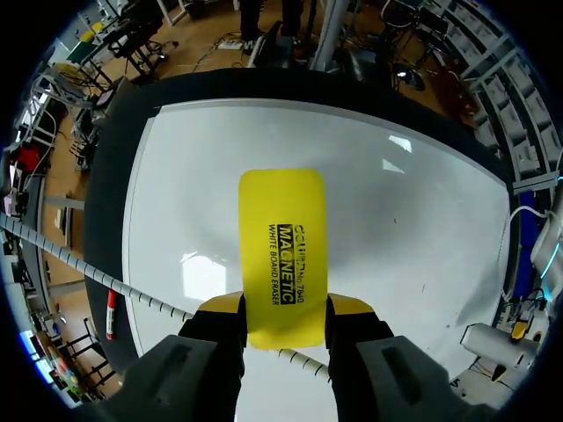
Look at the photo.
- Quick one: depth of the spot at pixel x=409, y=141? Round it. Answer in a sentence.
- It's about 0.22 m away.
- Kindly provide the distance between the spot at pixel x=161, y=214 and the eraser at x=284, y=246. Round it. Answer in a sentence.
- It comes to 0.20 m.
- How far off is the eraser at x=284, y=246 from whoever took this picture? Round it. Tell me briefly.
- Somewhere near 0.09 m.
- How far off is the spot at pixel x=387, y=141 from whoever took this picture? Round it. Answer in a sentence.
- The spot at pixel x=387, y=141 sits about 0.22 m away.
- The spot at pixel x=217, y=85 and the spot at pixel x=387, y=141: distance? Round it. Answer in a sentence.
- I'd say 0.27 m.
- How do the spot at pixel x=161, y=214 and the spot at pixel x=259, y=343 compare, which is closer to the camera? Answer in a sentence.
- The spot at pixel x=259, y=343 sits closer.
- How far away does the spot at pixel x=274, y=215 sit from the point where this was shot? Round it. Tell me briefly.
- Roughly 0.09 m.
